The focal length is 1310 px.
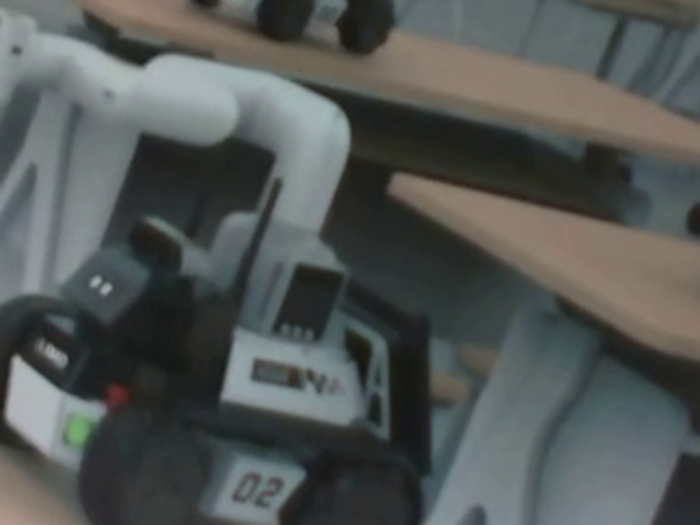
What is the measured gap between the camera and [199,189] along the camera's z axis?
16.0 centimetres

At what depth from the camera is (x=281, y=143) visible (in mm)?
157

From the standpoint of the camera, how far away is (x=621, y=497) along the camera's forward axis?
5.39 inches

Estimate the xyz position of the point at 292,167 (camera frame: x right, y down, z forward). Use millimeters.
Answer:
(-7, -11, 156)

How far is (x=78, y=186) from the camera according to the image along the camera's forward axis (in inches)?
6.50

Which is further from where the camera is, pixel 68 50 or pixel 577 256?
pixel 68 50

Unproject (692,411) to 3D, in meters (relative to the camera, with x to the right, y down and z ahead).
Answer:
(0.036, 0.016, 0.136)

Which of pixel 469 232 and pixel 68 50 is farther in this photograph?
pixel 68 50

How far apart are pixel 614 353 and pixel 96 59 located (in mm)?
75

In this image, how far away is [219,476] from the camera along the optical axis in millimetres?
153

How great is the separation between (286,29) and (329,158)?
1.7 cm

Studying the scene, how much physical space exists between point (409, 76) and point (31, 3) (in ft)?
0.172

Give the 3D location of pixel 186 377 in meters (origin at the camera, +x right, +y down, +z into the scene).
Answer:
(-0.020, 0.014, 0.156)

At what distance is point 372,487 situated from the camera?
0.481ft

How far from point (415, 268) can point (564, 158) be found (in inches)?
0.81

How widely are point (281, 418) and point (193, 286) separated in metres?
0.020

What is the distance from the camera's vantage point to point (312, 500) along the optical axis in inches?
5.86

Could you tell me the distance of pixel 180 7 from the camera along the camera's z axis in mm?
164

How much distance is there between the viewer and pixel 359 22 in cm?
15.6

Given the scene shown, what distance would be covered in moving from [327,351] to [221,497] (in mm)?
21
